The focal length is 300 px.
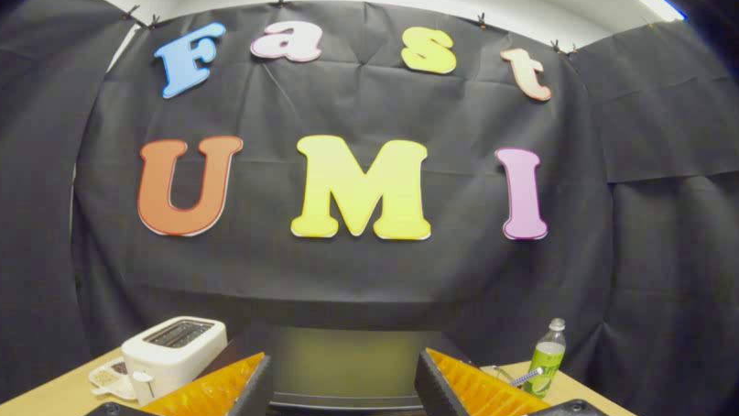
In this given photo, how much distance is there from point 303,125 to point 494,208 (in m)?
0.57

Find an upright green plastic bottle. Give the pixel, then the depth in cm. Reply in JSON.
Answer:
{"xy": [548, 358], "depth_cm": 37.3}

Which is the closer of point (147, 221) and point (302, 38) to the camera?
point (147, 221)

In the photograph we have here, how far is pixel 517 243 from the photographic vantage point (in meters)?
0.74

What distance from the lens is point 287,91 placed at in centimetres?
76.3

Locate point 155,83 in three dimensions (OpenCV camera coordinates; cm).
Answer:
(-68.2, -50.6, 68.9)

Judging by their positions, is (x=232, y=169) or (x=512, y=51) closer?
(x=232, y=169)

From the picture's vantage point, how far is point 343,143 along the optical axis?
0.76 meters

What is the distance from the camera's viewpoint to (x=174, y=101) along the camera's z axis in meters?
0.69

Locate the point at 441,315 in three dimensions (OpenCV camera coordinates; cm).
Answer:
(18.5, 30.1, 67.3)

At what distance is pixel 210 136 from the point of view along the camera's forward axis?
0.69 metres

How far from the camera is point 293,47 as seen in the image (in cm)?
80.1

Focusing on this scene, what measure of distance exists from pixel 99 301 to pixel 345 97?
3.226 feet

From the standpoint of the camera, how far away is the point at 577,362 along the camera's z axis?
2.286 ft

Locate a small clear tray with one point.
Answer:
[108, 377]

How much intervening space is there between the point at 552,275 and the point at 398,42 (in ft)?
3.27

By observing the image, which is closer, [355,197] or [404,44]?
[355,197]

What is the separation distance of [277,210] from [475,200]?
1.669 feet

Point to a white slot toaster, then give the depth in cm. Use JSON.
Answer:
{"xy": [174, 353], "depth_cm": 30.2}

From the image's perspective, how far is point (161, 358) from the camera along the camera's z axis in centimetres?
27.5
